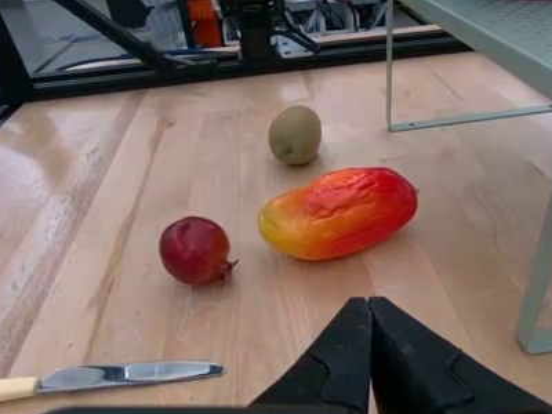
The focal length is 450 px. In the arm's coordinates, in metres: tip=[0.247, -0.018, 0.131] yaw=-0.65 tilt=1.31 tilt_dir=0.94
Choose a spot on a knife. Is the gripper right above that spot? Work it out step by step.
Knife: pixel (31, 388)
Going straight down, the gripper lands: below the picture
Gap right in the picture ≈ -0.194 m
Gap up in the picture ≈ 0.080 m
Picture right, in the arm's axes = (cos(yaw), sin(yaw)) = (cos(-0.65), sin(-0.65)) = (0.796, -0.605)
Picture up, in the arm's axes = (-sin(yaw), cos(yaw)) = (0.605, 0.796)
Move = gap right * picture right + gap up * picture up = -0.194 * (0.796, -0.605) + 0.080 * (0.605, 0.796) = (-0.106, 0.181) m
New position = tip + move = (0.247, -0.018) + (-0.106, 0.181) = (0.141, 0.163) m
Length of the move = sqrt((-0.106)^2 + 0.181^2) = 0.210 m
Lined up (within 0.02 m)? 0.210 >= 0.02, so no
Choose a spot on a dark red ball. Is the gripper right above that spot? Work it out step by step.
Dark red ball: pixel (196, 250)
Going straight down, the gripper lands: below the picture
Gap right in the picture ≈ -0.107 m
Gap up in the picture ≈ 0.164 m
Picture right, in the arm's axes = (cos(yaw), sin(yaw)) = (cos(-0.65), sin(-0.65)) = (0.796, -0.605)
Picture up, in the arm's axes = (-sin(yaw), cos(yaw)) = (0.605, 0.796)
Move = gap right * picture right + gap up * picture up = -0.107 * (0.796, -0.605) + 0.164 * (0.605, 0.796) = (0.014, 0.195) m
New position = tip + move = (0.247, -0.018) + (0.014, 0.195) = (0.261, 0.177) m
Length of the move = sqrt(0.014^2 + 0.195^2) = 0.196 m
Lined up (within 0.02 m)? 0.196 >= 0.02, so no
